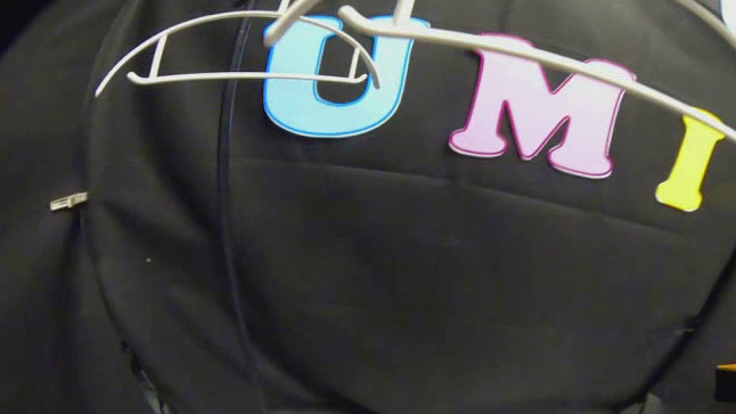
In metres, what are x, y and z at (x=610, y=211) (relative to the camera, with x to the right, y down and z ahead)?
(0.485, -0.013, 0.627)

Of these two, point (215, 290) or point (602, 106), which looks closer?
point (602, 106)

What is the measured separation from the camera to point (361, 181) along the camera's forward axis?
719 millimetres

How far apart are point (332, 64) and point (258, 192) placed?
1.104ft

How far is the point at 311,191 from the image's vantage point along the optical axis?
751 millimetres

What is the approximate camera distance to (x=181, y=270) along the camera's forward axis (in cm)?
87.9

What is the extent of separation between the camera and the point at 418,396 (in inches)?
34.51

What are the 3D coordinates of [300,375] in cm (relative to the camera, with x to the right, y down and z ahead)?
(-22.9, 54.7, 97.0)

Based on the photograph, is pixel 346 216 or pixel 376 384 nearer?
pixel 346 216

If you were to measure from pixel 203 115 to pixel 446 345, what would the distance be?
2.743 ft

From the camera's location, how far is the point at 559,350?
0.730m

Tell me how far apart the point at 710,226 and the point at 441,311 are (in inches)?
27.19

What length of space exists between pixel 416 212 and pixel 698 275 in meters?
0.708

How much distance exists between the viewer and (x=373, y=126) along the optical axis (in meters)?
0.674

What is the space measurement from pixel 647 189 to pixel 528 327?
455 mm

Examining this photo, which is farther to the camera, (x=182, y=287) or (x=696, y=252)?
(x=182, y=287)

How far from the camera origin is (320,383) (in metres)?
0.959

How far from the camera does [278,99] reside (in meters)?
0.691

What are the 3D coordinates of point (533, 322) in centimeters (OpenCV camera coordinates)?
(37.4, 29.1, 72.4)

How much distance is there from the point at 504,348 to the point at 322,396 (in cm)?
60.1

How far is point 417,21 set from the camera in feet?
2.067
